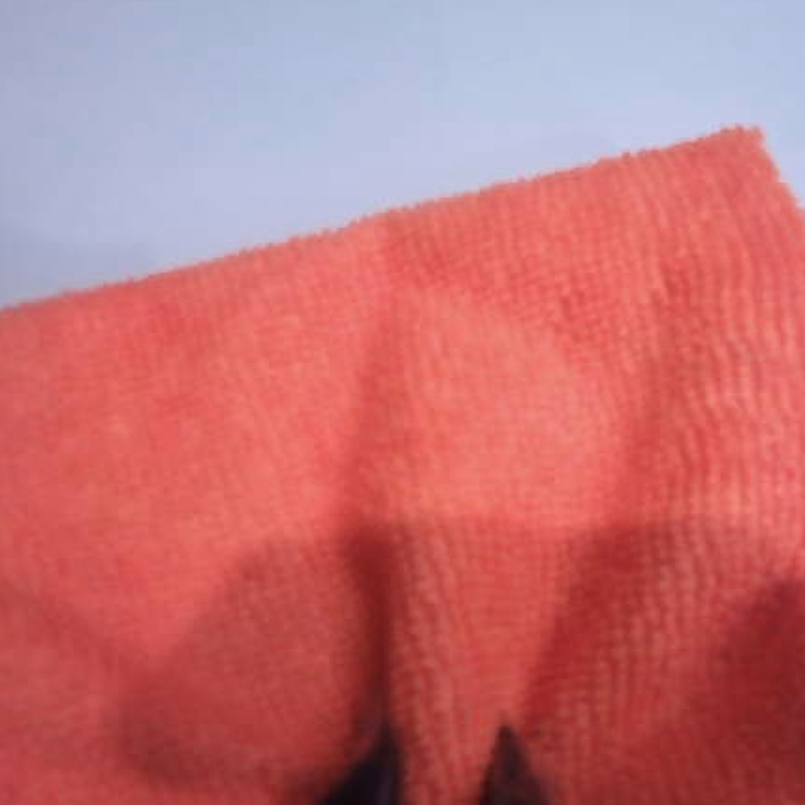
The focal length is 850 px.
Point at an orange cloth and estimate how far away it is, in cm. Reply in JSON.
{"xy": [448, 469], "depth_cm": 10.8}
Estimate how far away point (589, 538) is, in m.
0.11
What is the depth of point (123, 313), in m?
0.12
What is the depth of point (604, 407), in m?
0.11
